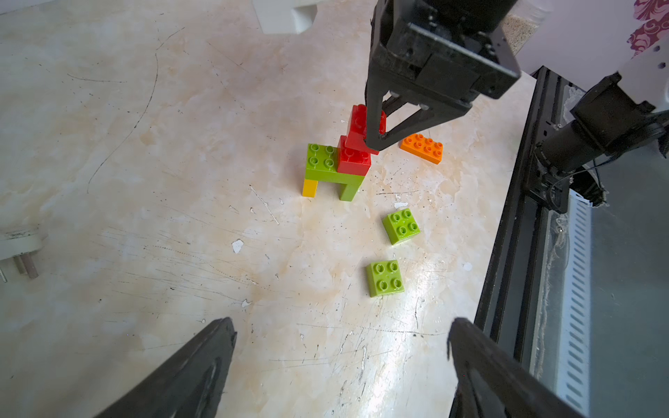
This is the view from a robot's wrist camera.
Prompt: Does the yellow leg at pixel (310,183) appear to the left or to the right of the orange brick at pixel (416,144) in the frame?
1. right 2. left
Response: 2. left

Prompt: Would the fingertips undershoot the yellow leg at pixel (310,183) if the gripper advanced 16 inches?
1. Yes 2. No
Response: 2. No

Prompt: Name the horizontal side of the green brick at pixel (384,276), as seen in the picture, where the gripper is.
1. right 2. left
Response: 2. left

